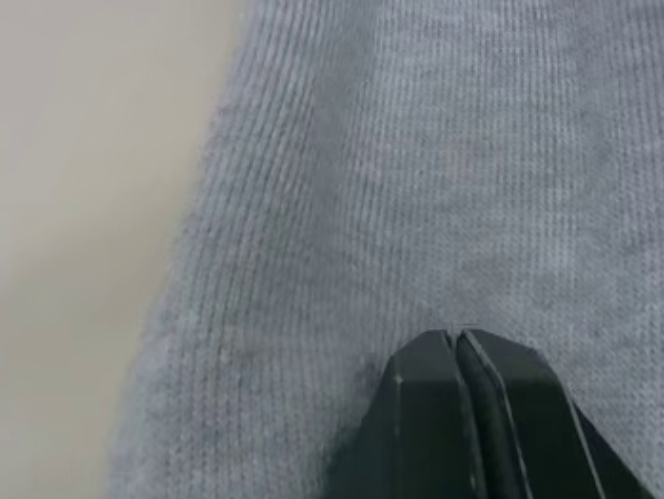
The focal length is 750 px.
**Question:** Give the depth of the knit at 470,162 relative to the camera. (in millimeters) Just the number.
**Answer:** 104

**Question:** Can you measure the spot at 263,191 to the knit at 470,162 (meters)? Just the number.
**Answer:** 0.029

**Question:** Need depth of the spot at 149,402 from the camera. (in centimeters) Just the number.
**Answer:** 8.1

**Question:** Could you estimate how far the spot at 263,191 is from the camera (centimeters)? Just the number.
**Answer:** 9.6

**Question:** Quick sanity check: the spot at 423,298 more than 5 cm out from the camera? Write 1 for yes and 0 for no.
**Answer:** 1

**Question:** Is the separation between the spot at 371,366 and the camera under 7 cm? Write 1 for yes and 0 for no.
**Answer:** 0

